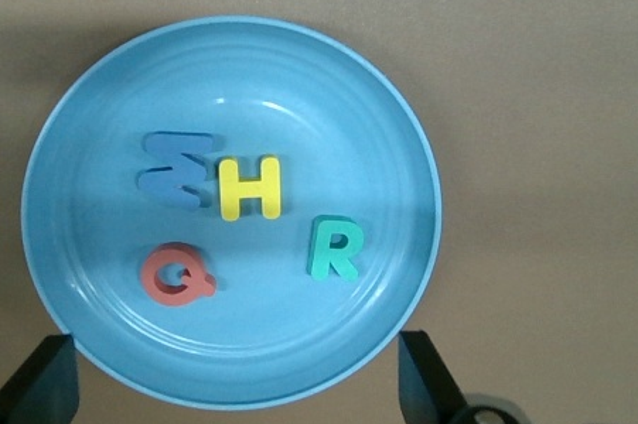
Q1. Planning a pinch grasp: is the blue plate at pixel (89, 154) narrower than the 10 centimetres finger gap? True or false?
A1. False.

